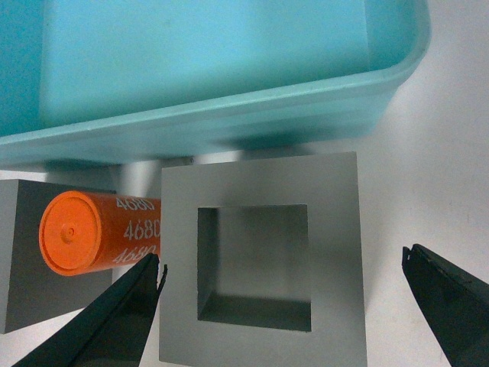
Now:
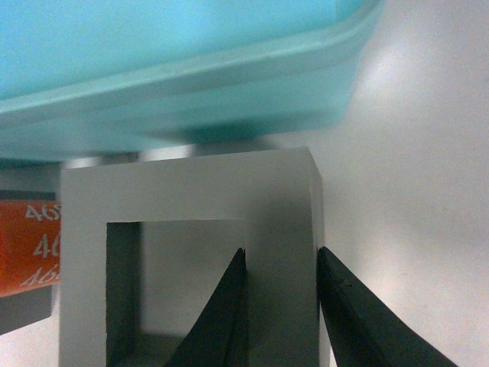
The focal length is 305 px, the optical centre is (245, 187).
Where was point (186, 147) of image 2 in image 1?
[234, 152]
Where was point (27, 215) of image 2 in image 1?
[118, 205]
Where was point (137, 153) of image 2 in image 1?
[191, 157]
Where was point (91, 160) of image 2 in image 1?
[149, 162]
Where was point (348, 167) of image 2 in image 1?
[378, 169]
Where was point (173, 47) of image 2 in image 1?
[224, 66]
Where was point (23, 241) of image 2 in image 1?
[117, 225]
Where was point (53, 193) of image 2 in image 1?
[113, 190]
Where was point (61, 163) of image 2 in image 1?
[121, 164]
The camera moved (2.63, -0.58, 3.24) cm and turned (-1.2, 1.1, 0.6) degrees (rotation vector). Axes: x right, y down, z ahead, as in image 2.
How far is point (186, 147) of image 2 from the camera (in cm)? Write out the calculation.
In image 1: (234, 152)
Lens distortion: small
Without the rotation = (234, 152) rotated by (1.2, -1.1, -0.6) degrees = (228, 146)
Parallax in x = 228 - 186 = 42 px
Pixels from centre = 228 - 245 = -17 px
Depth = (focal length · move right - pixels from centre · move ahead) / parallax = (305 · 2.63 - (-17) · 3.24) / 42 = (802.15 - (-55.08)) / 42 = 857.23 / 42 = 20.4 cm
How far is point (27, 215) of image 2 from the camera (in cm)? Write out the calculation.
In image 1: (118, 205)
Lens distortion: small
Without the rotation = (118, 205) rotated by (1.2, -1.1, -0.6) degrees = (111, 200)
Parallax in x = 111 - 27 = 84 px
Pixels from centre = 111 - 245 = -134 px
Depth = (focal length · move right - pixels from centre · move ahead) / parallax = (305 · 2.63 - (-134) · 3.24) / 84 = (802.15 - (-434.16)) / 84 = 1236.31 / 84 = 14.7 cm
